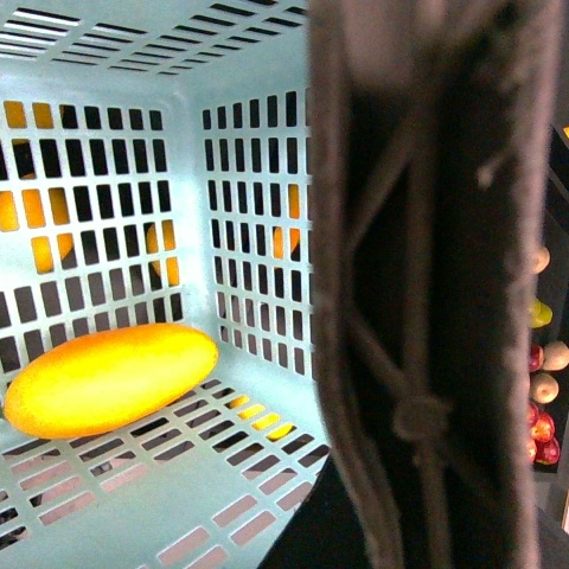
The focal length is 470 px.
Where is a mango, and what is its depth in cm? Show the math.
Position in the image: (109, 379)
Endpoints: (92, 334), (127, 423)
Apparent span = sqrt((127 - 92)^2 + (423 - 334)^2) = 96 px
Real span: about 5.8 cm
Depth = focal length * real span / apparent span = 470 * 5.8 / 96 = 28.4 cm
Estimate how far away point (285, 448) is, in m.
0.288
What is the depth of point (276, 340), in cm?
32.9
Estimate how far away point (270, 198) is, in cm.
29.4
